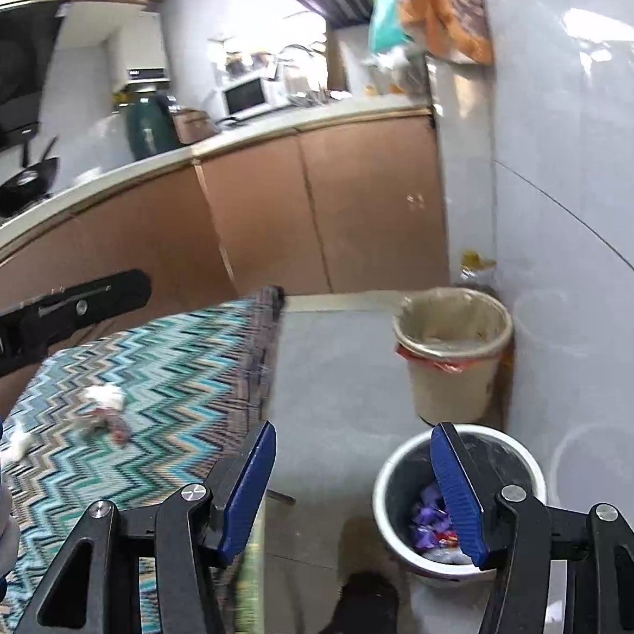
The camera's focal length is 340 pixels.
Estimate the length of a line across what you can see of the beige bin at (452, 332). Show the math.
Physical size ≈ 21.1 cm
Edges: (404, 357), (502, 353)
Size in the image = √((502 - 404)² + (357 - 353)²) = 98 px
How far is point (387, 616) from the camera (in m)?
0.339
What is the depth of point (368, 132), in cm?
92.4
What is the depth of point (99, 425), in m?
0.331
